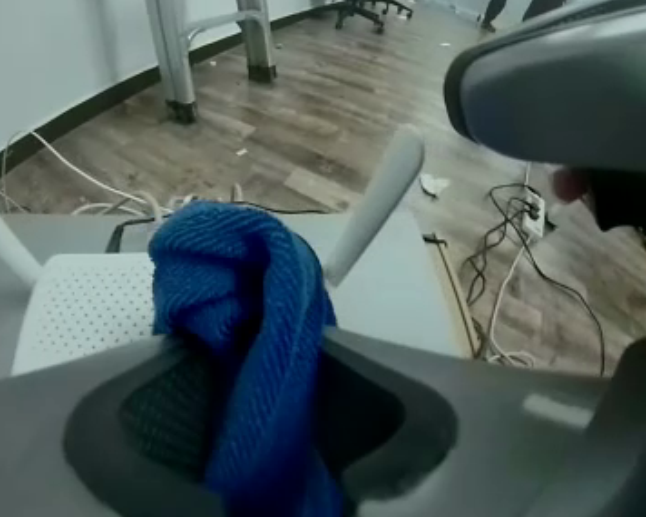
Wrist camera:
Let me know whether the cloth located at (236, 291) is farther from the camera than 20 cm.
a: Yes b: No
Answer:
b
Give an estimate of the distance between the cloth located at (236, 291) and the router located at (80, 309).
a: 12 cm b: 20 cm c: 33 cm d: 7 cm
Answer:
a
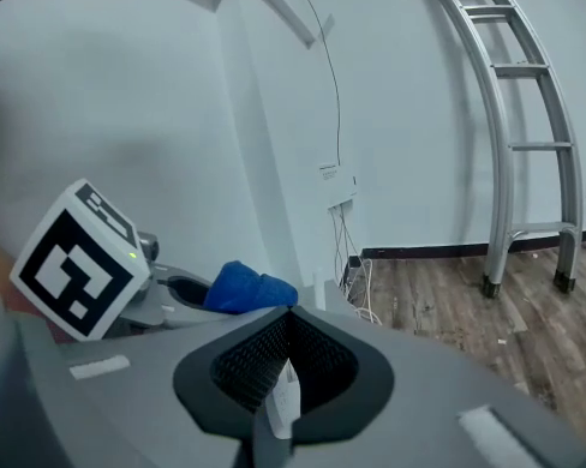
Let me know whether point (259, 109) is farther from the camera than 20 cm.
a: Yes b: No
Answer:
a
Give an estimate of the distance between point (362, 281) and point (350, 190).
a: 53 cm b: 160 cm c: 92 cm
Answer:
a
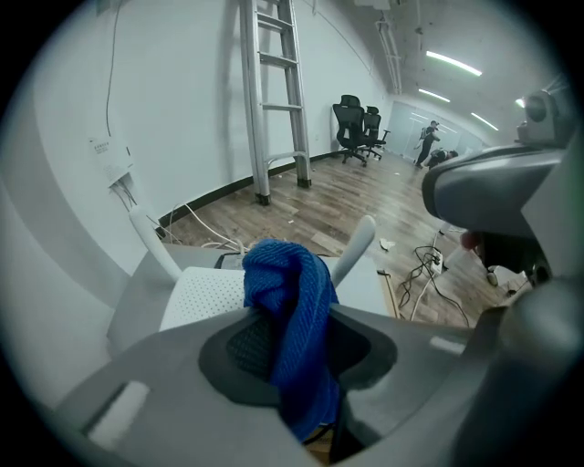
Let me know whether the blue cloth located at (290, 300) is farther from the camera than 3.3 cm.
a: No b: Yes
Answer:
b
Give an estimate of the distance between the blue cloth located at (290, 300) and the white router located at (203, 295).
a: 12 cm b: 6 cm c: 3 cm
Answer:
a
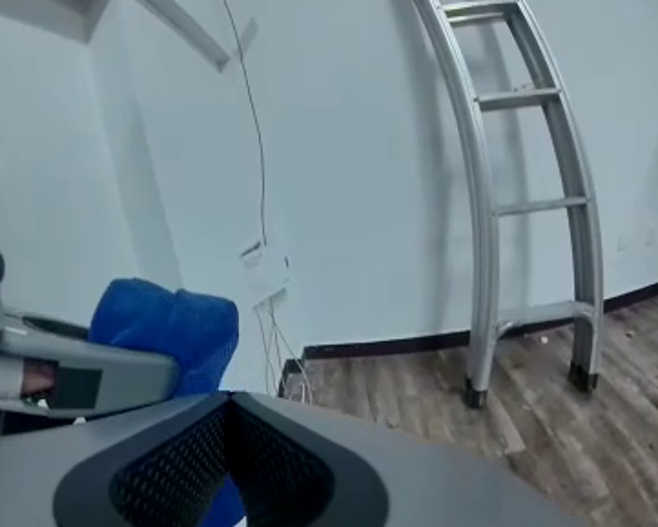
Let me know whether the cloth located at (170, 332) is farther from the camera than 25 cm.
a: Yes b: No
Answer:
b
Give an estimate of the distance between the cloth located at (170, 332) and point (121, 270).
a: 70 cm b: 34 cm c: 23 cm d: 48 cm
Answer:
d
